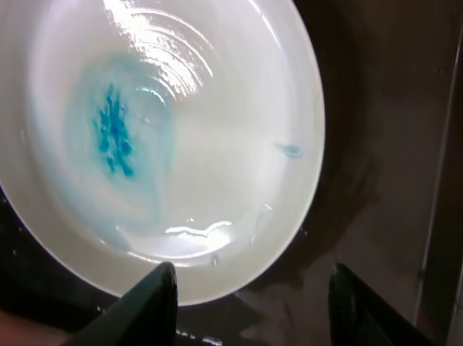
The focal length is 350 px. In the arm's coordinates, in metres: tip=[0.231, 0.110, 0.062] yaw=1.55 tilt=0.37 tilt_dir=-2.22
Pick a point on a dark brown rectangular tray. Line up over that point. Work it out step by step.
Dark brown rectangular tray: at (396, 120)
Where the gripper would land: (297, 200)
Gap right in the image ≈ 0.038 m
Gap up in the image ≈ 0.037 m
Image right, in the arm's axes = (cos(yaw), sin(yaw)) = (cos(1.55), sin(1.55)) = (0.021, 1.000)
Image up, in the arm's axes = (-sin(yaw), cos(yaw)) = (-1.000, 0.021)
Move = gap right × image right + gap up × image up = 0.038 × (0.021, 1.000) + 0.037 × (-1.000, 0.021) = (-0.036, 0.039) m
Target = tip + move = (0.231, 0.110) + (-0.036, 0.039) = (0.195, 0.149) m
Distance to move = √((-0.036)² + 0.039²) = 0.053 m
Lined up before the move (within 0.02 m)? 0.053 ≥ 0.02, so no
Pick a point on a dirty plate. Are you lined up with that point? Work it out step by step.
Dirty plate: at (235, 141)
Where the gripper would land: (297, 200)
Gap right in the image ≈ -0.031 m
Gap up in the image ≈ 0.023 m
Image right, in the arm's axes = (cos(yaw), sin(yaw)) = (cos(1.55), sin(1.55)) = (0.021, 1.000)
Image up, in the arm's axes = (-sin(yaw), cos(yaw)) = (-1.000, 0.021)
Move = gap right × image right + gap up × image up = -0.031 × (0.021, 1.000) + 0.023 × (-1.000, 0.021) = (-0.024, -0.031) m
Target = tip + move = (0.231, 0.110) + (-0.024, -0.031) = (0.207, 0.079) m
Distance to move = √((-0.024)² + (-0.031)²) = 0.039 m
Lined up (within 0.02 m)? 0.039 ≥ 0.02, so no
